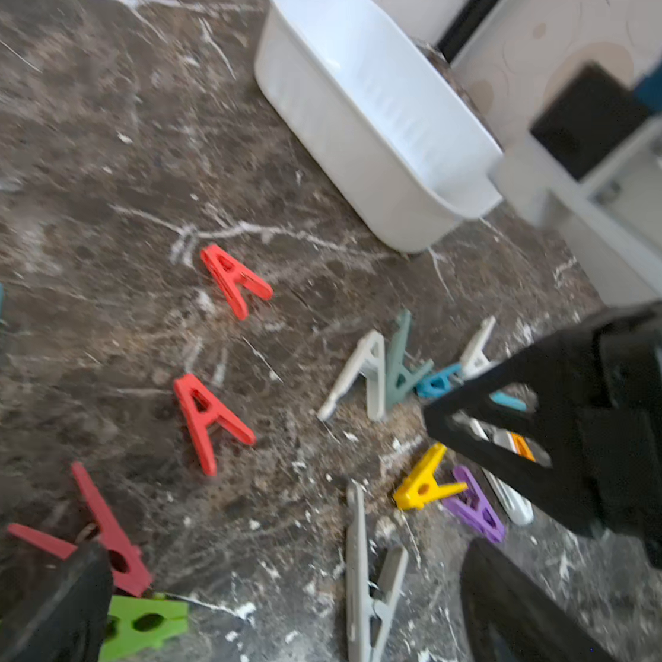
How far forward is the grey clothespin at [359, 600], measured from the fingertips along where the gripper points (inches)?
2.3 in
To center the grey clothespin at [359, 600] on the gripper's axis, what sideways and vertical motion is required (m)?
Right by 0.038 m / down by 0.108 m
